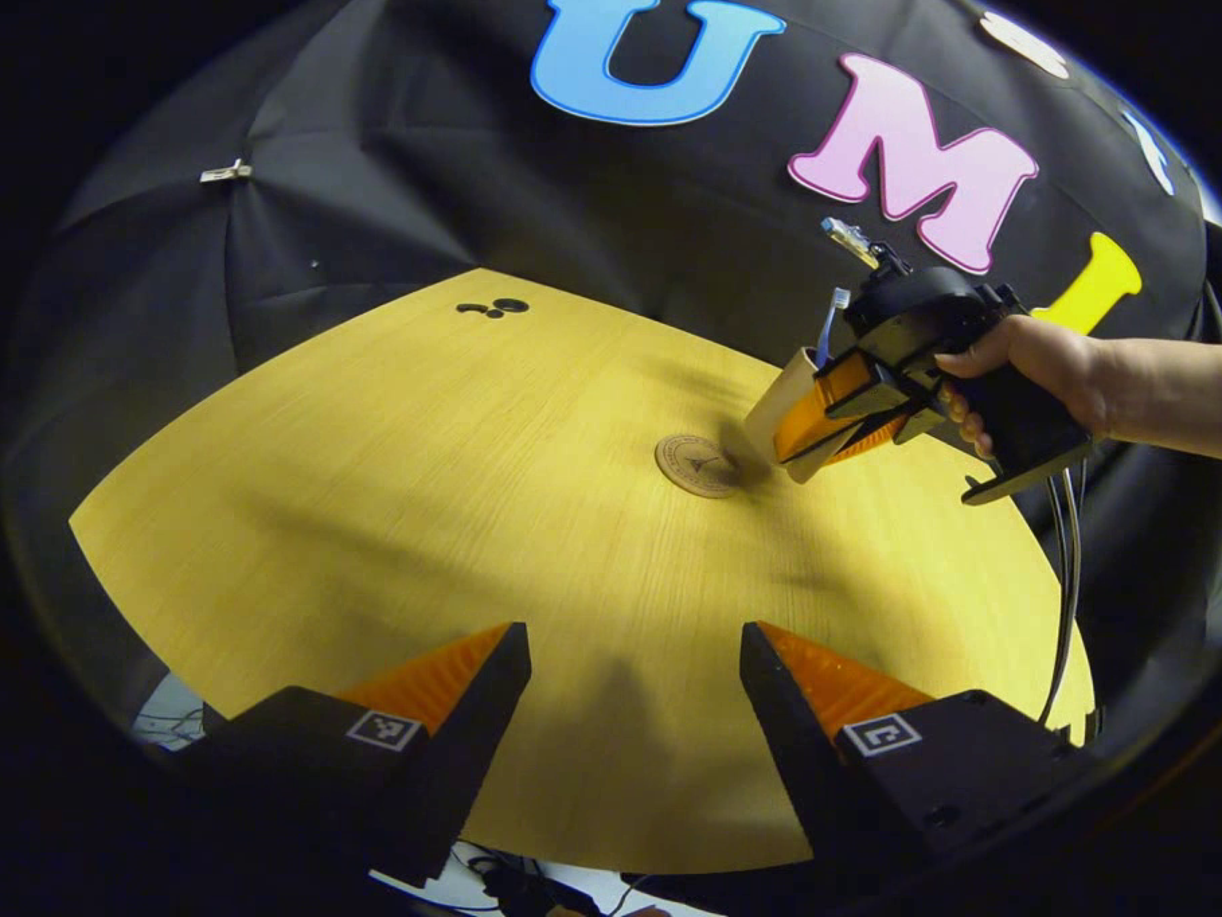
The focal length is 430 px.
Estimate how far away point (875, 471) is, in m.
0.50
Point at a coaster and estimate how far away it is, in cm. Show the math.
Location: (699, 468)
Edge pixels: (658, 445), (737, 485)
Apparent size = √((737 - 658)² + (485 - 445)²) = 89 px
Physical size ≈ 8.5 cm
Depth = focal length × physical size / apparent size = 430 × 8.5 / 89 = 41.1 cm
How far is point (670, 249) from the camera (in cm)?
58.9
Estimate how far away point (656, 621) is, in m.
0.24
